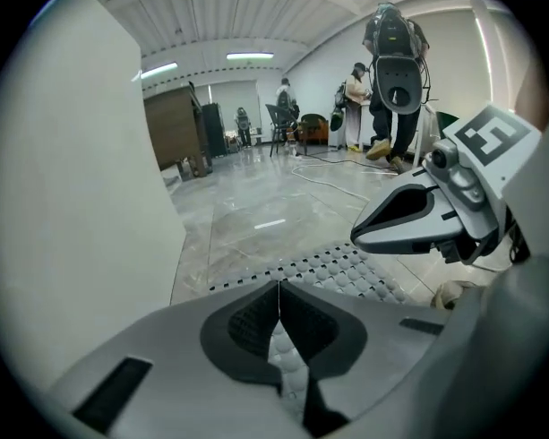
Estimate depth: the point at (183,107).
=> Close to 71.2 cm.
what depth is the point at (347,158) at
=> Depth: 130.1 cm.
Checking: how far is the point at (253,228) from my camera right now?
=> Around 39.4 cm.
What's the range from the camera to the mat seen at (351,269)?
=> The camera is 24.7 cm from the mat seen at (351,269).
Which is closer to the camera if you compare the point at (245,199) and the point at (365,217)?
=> Looks like the point at (365,217).
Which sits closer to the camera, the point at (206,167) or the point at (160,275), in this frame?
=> The point at (160,275), I think.
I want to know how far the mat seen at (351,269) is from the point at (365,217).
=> About 16.8 cm apart.
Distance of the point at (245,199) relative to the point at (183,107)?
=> Best guess: 93.1 cm.
